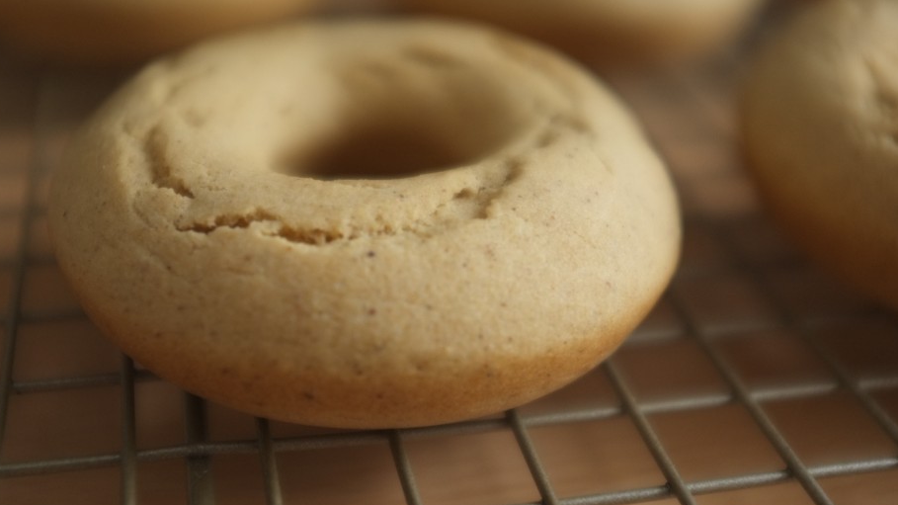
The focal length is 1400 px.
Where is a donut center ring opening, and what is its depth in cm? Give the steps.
Location: (402, 132)
Edges: (275, 156), (524, 123)
Apparent span = √((524 - 275)² + (156 - 123)²) = 251 px
Physical span ≈ 3.5 cm
Depth = focal length · physical span / apparent span = 1400 · 3.5 / 251 = 19.5 cm
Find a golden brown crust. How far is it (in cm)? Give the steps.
Location: (378, 254)
Edges: (49, 218), (677, 228)
Apparent span = √((677 - 49)² + (228 - 218)²) = 628 px
Physical span ≈ 7.1 cm
Depth = focal length · physical span / apparent span = 1400 · 7.1 / 628 = 15.8 cm
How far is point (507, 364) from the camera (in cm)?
15.1
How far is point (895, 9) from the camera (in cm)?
20.0
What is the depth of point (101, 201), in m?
0.162
